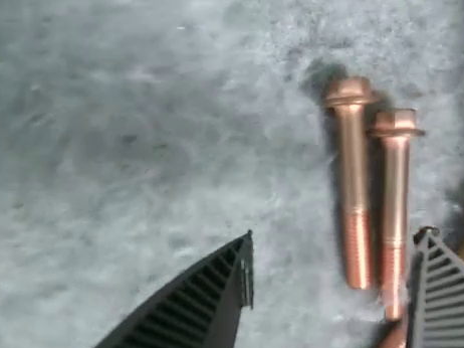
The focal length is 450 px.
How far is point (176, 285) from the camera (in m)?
0.105
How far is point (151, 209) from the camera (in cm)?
16.4
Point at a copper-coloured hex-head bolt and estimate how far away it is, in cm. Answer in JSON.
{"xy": [349, 94], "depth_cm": 15.6}
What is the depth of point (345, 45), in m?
0.170
